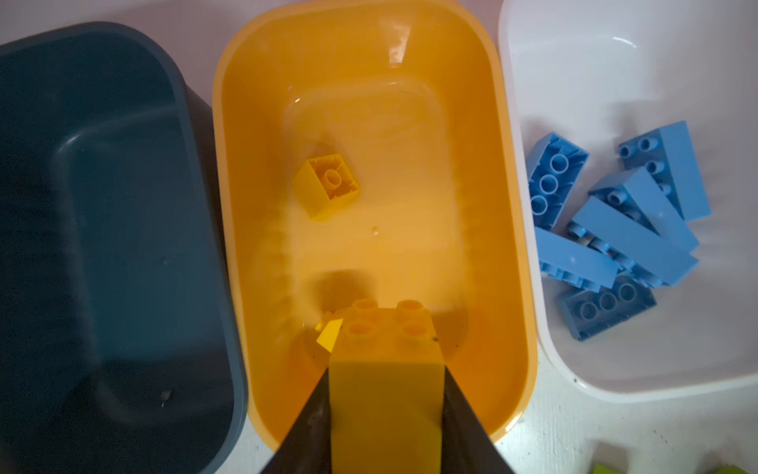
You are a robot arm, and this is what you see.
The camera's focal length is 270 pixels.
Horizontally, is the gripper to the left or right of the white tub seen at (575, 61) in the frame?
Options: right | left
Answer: left
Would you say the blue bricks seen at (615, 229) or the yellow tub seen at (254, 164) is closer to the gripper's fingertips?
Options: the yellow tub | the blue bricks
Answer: the yellow tub
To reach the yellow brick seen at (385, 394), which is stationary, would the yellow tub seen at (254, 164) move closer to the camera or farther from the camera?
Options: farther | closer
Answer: closer
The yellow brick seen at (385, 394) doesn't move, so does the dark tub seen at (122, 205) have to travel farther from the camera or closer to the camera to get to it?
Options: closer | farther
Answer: closer
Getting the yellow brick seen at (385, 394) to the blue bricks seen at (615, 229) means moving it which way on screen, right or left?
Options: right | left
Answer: right
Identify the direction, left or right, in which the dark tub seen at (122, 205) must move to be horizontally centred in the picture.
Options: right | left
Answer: right
